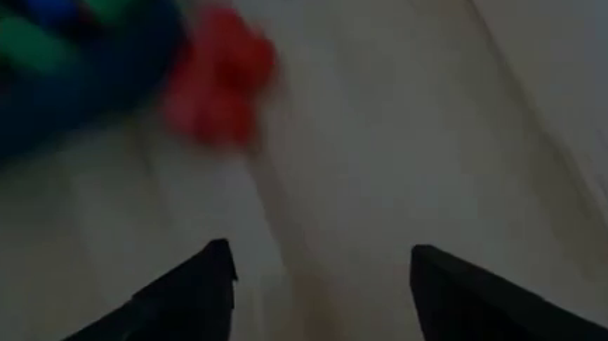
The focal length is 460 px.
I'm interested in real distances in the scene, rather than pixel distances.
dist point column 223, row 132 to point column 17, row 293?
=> about 13.8 cm
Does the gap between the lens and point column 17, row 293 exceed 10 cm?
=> yes
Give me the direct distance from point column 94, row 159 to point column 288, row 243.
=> about 11.5 cm
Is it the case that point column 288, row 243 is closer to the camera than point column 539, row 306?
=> no
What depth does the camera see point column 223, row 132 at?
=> about 22.9 cm
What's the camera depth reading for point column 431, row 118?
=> about 22.5 cm
